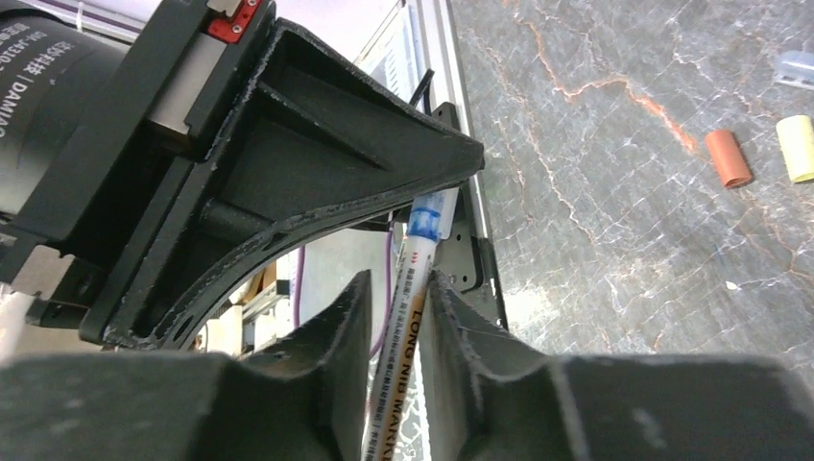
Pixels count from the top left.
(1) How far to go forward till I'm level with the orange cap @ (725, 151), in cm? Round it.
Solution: about 9 cm
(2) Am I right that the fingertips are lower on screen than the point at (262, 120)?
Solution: yes
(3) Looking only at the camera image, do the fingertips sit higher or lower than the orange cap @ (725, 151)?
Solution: lower
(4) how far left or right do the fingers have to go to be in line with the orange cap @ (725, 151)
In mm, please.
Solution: right: 174 mm
